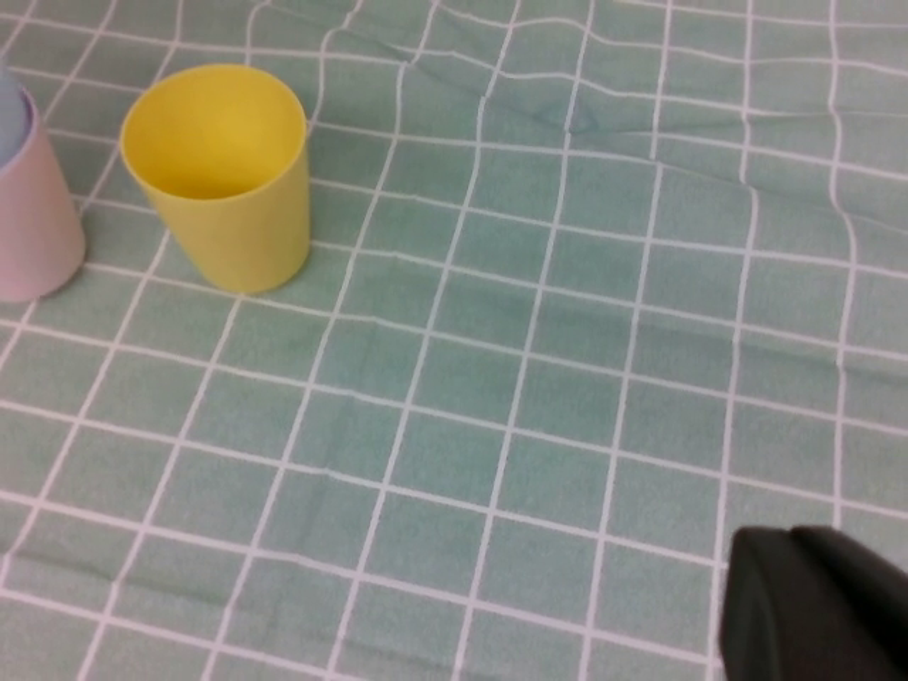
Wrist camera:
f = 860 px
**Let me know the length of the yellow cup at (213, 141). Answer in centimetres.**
10.3

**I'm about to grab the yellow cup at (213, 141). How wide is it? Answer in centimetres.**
7.2

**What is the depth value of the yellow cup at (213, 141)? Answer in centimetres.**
40.7

